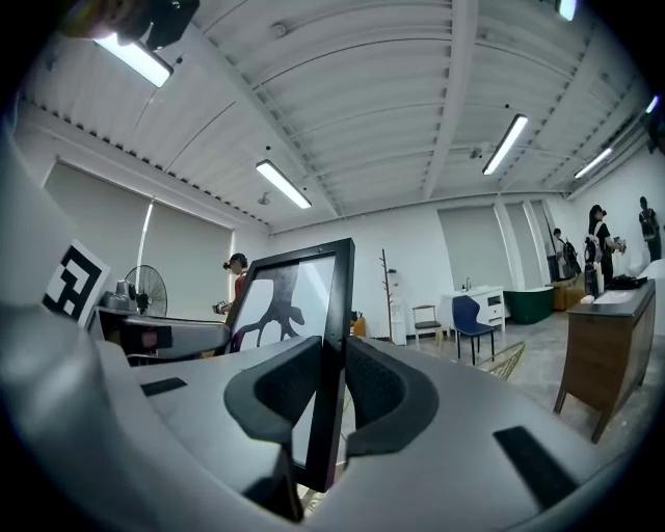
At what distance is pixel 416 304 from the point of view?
2.73m

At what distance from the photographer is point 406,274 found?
2.89 metres

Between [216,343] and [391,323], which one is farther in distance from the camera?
[391,323]

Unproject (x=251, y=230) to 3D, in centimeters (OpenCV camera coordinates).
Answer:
(-200.1, -73.1, 358.2)

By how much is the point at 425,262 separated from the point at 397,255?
0.57 m

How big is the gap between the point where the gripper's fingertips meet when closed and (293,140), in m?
2.24

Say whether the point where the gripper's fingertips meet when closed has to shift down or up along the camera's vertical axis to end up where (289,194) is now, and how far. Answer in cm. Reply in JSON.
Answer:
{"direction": "up", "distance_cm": 102.1}

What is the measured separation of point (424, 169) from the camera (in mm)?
2248

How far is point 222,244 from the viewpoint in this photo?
9.591ft

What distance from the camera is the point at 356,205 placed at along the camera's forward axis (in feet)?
10.88

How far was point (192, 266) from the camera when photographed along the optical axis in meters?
2.27

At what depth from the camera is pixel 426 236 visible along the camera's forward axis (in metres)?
2.87

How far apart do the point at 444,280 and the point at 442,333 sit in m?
0.98

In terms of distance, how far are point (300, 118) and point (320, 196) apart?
1.42 meters

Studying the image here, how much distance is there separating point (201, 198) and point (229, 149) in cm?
123.7

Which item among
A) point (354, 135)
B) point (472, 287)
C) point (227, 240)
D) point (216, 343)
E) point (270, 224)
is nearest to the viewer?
point (216, 343)

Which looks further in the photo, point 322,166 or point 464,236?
point 464,236

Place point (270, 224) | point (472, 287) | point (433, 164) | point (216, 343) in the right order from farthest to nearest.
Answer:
point (270, 224) > point (472, 287) > point (433, 164) > point (216, 343)

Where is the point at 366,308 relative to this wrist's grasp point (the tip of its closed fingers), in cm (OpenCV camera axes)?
(67.2, 92.4, 296.4)

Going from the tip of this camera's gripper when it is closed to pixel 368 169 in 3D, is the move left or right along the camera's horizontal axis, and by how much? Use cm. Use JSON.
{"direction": "right", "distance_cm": 57.0}

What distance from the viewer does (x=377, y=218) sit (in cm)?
327.7

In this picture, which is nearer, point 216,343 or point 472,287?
point 216,343

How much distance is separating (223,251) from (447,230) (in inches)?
183.21

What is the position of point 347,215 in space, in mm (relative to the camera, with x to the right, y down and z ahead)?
(310, -970, 3362)

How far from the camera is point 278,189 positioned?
2.62 m

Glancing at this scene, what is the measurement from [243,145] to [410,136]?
216.8 cm

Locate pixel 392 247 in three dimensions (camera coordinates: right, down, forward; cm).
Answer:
(119.3, -24.5, 307.3)
